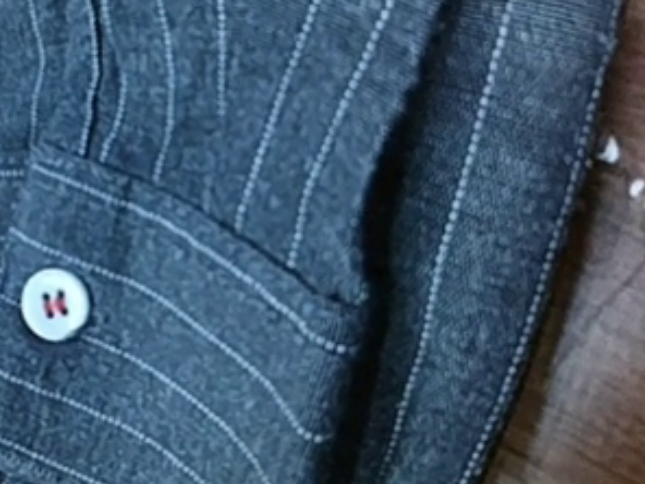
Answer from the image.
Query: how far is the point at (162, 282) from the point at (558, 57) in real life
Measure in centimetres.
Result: 5.8 cm.
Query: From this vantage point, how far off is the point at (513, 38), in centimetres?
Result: 7.3 cm.
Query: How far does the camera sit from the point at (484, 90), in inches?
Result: 3.0 in.
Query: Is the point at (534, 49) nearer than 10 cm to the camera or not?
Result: Yep.
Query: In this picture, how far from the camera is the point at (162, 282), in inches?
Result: 3.9 in.
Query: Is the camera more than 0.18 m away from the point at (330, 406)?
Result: Nope.
